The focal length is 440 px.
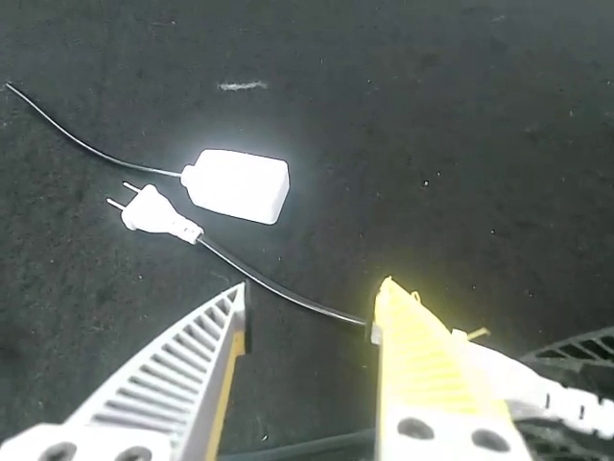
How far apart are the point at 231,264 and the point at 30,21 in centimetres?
25.2

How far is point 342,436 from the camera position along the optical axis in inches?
7.27

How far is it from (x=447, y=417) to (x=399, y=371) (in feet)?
0.045

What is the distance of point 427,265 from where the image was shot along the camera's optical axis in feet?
0.739

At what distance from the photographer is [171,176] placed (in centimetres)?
24.7

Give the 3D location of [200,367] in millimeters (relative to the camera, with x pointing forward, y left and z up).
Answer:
(90, 20, -30)

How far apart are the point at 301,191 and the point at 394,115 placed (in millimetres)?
85

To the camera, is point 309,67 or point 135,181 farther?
point 309,67

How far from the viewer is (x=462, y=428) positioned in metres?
0.071

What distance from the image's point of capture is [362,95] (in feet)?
0.941

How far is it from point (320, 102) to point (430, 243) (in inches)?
4.57

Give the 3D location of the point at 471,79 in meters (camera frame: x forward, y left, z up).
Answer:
(0.298, -0.120, 0.098)

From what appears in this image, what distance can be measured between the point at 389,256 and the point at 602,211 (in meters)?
0.127

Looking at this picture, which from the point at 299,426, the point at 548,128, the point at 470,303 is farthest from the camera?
the point at 548,128

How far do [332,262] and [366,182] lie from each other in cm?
5.5

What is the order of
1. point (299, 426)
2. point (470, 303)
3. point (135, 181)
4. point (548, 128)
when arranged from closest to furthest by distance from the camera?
point (299, 426) < point (470, 303) < point (135, 181) < point (548, 128)

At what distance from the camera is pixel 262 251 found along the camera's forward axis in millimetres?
226

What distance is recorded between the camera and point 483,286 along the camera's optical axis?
22.0 cm

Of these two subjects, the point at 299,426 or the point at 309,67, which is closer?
the point at 299,426

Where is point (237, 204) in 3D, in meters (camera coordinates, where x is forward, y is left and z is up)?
(0.224, 0.030, 0.010)

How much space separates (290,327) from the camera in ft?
0.677

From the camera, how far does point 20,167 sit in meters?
0.250

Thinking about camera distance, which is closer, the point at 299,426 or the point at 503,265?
the point at 299,426
